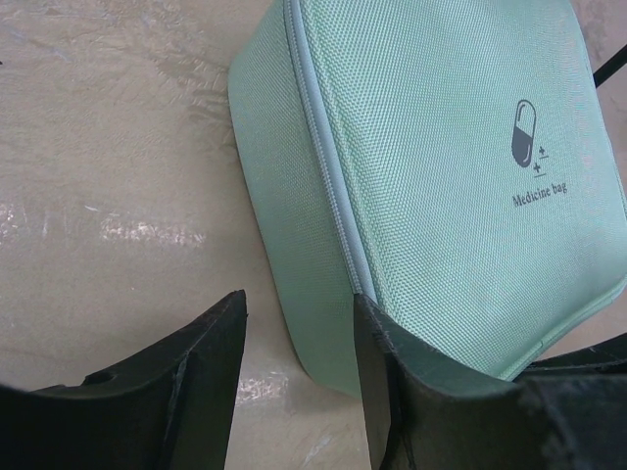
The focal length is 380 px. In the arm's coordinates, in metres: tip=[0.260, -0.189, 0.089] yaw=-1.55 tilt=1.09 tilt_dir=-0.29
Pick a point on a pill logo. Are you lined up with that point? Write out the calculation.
Pill logo: pixel (525, 112)
Where the gripper would land if it went straight down: (233, 301)
Gap right in the image ~ 0.130 m
Gap up in the image ~ 0.105 m
Image right, in the arm's axes = (cos(yaw), sin(yaw)) = (cos(-1.55), sin(-1.55)) = (0.021, -1.000)
Image up, in the arm's axes = (-sin(yaw), cos(yaw)) = (1.000, 0.021)
Move = gap right * image right + gap up * image up = 0.130 * (0.021, -1.000) + 0.105 * (1.000, 0.021) = (0.108, -0.128) m
Target = tip + move = (0.260, -0.189) + (0.108, -0.128) = (0.368, -0.317) m
Length of the move = sqrt(0.108**2 + (-0.128)**2) = 0.167 m
Lined up (within 0.02 m)? 0.167 >= 0.02, so no
